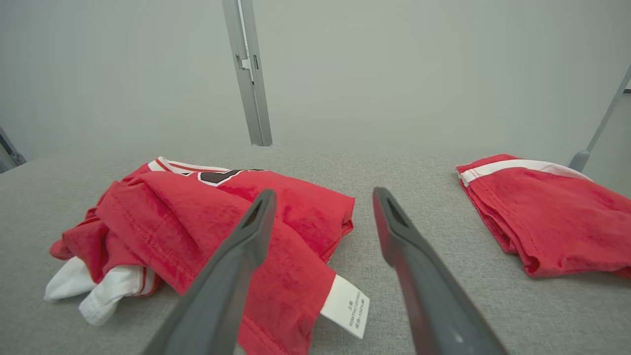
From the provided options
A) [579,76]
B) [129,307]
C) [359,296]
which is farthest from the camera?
[579,76]

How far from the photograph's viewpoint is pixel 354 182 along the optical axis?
0.342 metres

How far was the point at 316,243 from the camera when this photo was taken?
7.83 inches

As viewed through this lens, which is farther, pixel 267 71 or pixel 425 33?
pixel 267 71

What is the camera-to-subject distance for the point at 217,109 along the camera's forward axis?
74.6cm

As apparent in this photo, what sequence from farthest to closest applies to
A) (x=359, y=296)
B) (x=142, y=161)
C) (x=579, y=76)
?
(x=579, y=76), (x=142, y=161), (x=359, y=296)

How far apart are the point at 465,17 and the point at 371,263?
24.82 inches

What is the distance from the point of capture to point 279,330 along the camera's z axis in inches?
6.20

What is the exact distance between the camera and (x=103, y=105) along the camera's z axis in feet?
2.558

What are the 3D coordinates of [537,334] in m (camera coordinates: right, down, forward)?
(0.167, 0.119, 0.174)

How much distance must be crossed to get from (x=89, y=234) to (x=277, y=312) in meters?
0.164

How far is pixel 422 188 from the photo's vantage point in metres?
0.323

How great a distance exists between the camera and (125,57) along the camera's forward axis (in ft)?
2.254

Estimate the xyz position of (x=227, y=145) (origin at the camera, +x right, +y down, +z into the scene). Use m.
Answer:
(-0.287, -0.100, 0.809)

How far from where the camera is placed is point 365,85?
2.173ft

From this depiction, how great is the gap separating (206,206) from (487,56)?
723mm

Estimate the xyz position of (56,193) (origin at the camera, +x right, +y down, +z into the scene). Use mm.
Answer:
(-407, 27, 368)

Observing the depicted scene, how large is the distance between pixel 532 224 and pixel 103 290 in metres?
0.374

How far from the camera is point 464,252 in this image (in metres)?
0.235

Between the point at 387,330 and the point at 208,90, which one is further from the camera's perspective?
the point at 208,90

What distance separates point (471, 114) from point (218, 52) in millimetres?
710

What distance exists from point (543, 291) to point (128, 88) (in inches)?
39.65

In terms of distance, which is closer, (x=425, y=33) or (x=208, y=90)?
(x=425, y=33)
